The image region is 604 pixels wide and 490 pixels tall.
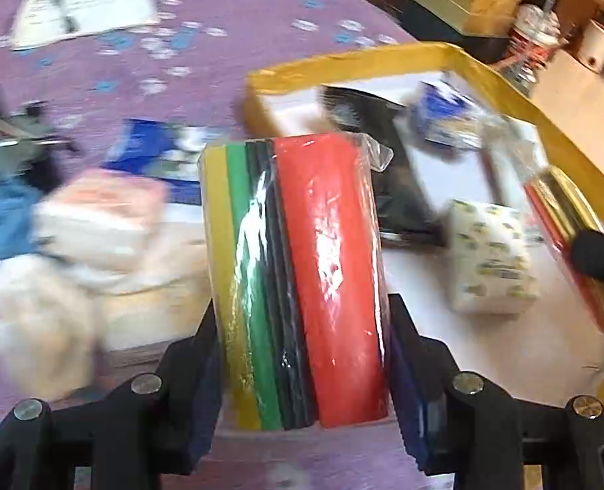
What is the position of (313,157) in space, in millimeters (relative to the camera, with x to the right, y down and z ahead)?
(3, -23, 109)

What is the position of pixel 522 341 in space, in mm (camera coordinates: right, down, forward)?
(136, 63, 225)

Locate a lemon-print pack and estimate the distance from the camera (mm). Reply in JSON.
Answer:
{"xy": [489, 256], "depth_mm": 229}

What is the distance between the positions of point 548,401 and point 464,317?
7.8cm

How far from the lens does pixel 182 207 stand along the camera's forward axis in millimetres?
246

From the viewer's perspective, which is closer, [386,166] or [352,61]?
[386,166]

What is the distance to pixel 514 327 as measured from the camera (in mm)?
230

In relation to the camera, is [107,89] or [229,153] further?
[107,89]

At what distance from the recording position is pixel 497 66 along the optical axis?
194.6 cm

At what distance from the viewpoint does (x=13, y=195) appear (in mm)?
173

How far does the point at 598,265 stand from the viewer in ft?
0.449

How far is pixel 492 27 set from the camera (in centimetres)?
192.5

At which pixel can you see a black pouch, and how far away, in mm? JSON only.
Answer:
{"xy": [396, 176], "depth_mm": 243}

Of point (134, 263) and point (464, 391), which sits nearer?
point (464, 391)

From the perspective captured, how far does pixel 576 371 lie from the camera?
0.215 metres

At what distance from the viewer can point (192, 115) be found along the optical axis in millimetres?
305

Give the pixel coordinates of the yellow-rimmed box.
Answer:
[588,189]

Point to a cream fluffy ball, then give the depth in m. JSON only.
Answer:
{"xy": [39, 336], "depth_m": 0.145}

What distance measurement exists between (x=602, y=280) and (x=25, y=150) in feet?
0.962

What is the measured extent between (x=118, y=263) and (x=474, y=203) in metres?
0.215

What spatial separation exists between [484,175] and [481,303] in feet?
0.437

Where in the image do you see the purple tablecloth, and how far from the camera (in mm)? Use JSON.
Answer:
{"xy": [175, 56], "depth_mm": 353}
